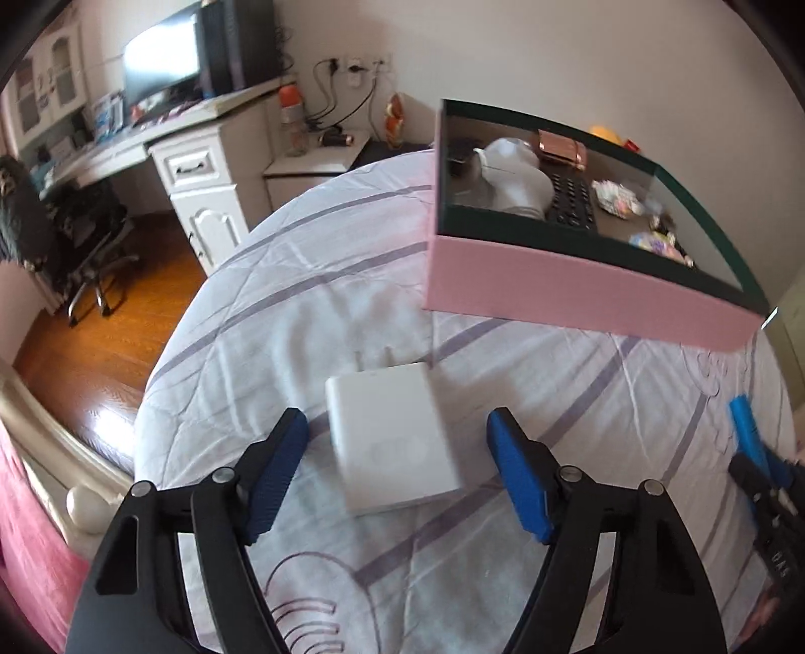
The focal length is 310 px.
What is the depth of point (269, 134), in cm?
81.9
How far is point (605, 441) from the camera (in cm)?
11.1
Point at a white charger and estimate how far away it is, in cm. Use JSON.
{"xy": [392, 437], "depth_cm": 10.4}
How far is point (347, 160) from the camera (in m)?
0.870
